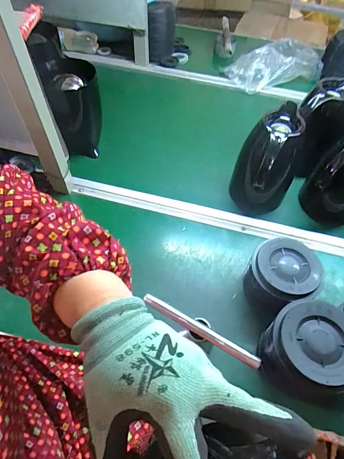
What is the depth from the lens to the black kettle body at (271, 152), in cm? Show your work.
Edge pixels: (289, 101), (251, 216)
Actual size parallel to the image plane: about 25.4 cm
Apparent size = sqrt((289 - 251)^2 + (216 - 101)^2) = 121 px
Focal length: about 300 px
Depth = focal length * actual size / apparent size = 300 * 25.4 / 121 = 63.0 cm
